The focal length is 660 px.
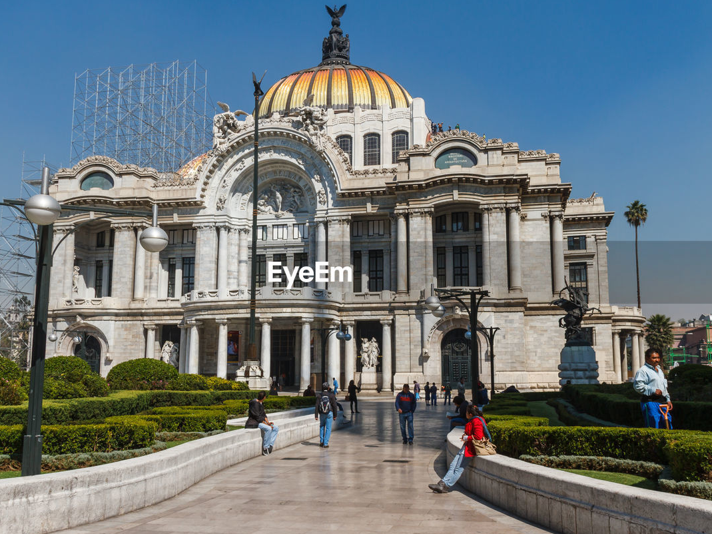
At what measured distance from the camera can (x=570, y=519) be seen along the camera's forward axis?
861cm

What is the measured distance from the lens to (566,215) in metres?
63.5

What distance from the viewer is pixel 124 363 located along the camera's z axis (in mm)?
33548

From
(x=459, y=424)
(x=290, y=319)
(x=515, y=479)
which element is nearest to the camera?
(x=515, y=479)

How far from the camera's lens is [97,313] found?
5441cm

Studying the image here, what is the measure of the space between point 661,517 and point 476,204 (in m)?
43.2

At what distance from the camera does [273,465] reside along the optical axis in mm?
15938

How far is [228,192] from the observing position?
182ft

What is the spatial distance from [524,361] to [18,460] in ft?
131

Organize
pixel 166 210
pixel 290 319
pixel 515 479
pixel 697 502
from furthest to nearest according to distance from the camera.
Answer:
pixel 166 210 > pixel 290 319 > pixel 515 479 > pixel 697 502

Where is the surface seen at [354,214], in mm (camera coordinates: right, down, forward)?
(-146, -4196, 52905)

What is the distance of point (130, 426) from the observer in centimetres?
1224

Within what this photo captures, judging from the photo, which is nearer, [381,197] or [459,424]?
[459,424]

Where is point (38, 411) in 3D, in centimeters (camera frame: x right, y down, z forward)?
(-484, 220, 1021)

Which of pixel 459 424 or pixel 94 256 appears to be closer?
pixel 459 424

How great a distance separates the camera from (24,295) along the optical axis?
63.7 meters

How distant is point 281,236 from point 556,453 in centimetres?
4711

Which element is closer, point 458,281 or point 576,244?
point 458,281

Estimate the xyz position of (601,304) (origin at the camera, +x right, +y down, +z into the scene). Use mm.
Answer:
(22381, 3419, 59330)

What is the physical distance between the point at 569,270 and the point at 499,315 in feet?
61.2

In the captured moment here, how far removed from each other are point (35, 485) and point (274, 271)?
47089 millimetres

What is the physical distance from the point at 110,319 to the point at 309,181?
1984 cm

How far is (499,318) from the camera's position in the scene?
47.2 metres
